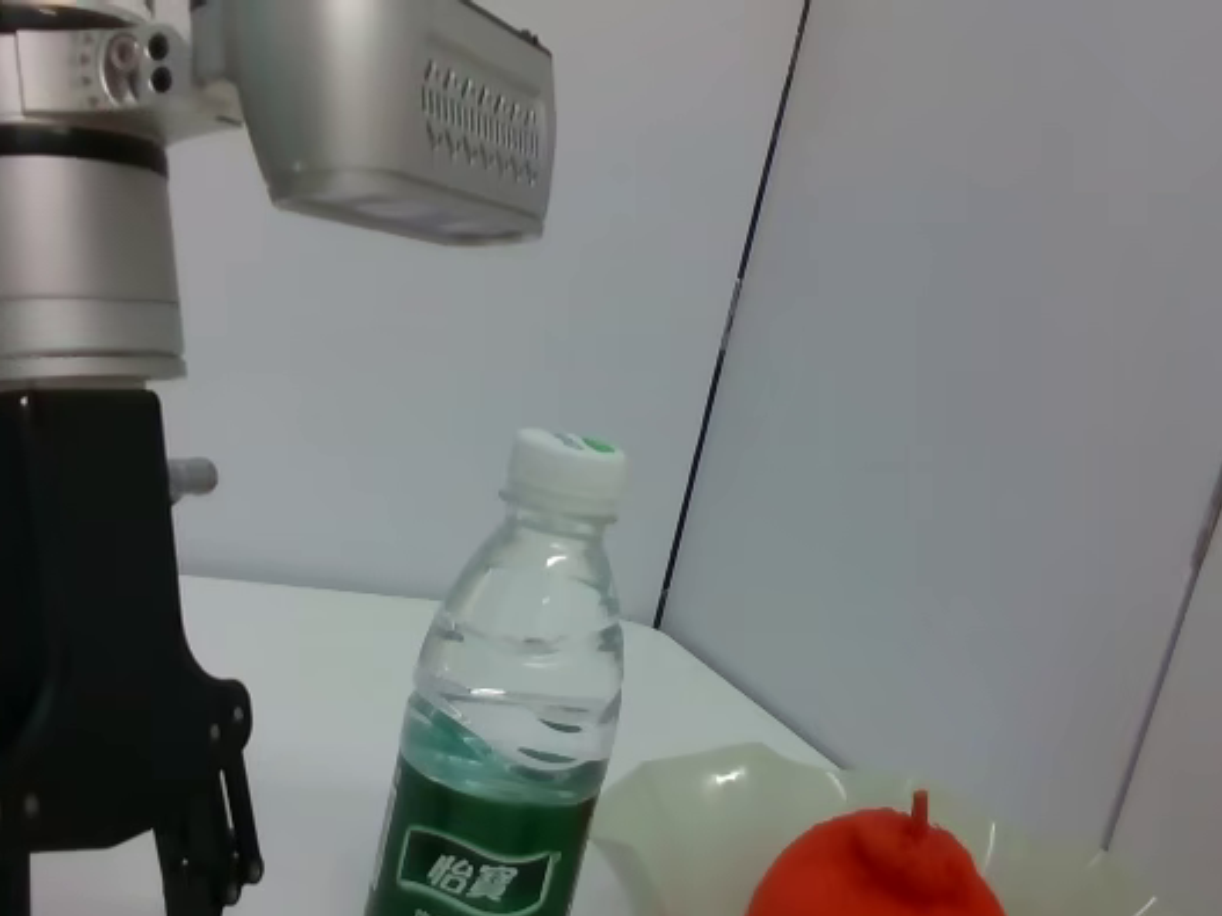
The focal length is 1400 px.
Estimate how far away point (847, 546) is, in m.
0.750
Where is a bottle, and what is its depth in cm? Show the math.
Position in the image: (497, 812)
Edges: (404, 721), (606, 772)
Size in pixels = sqrt((606 - 404)**2 + (772 - 721)**2) = 208 px
True size ~ 5.8 cm
Distance = focal length * true size / size in pixels = 1400 * 5.8 / 208 = 39.0 cm
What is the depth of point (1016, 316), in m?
0.653
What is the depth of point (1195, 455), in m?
0.554
